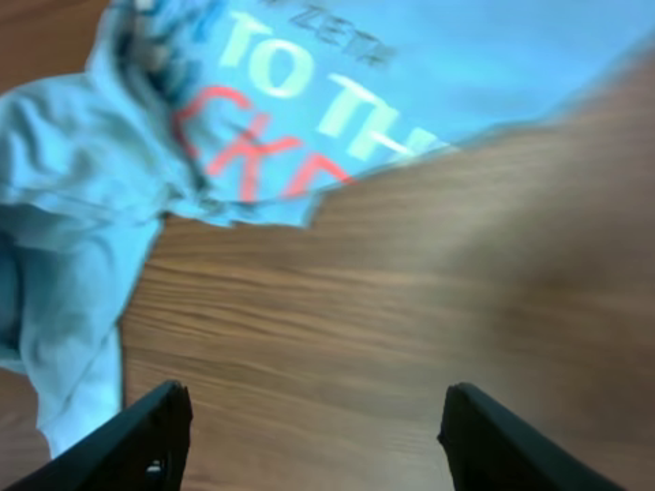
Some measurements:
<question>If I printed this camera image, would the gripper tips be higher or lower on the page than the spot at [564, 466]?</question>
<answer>higher</answer>
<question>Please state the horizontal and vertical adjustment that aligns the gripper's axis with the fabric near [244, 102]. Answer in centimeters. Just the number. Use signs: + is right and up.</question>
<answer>[-4.7, 3.6]</answer>
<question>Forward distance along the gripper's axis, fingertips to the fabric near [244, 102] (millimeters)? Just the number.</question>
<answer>224</answer>
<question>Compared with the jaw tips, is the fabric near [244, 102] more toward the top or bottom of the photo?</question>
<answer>top</answer>
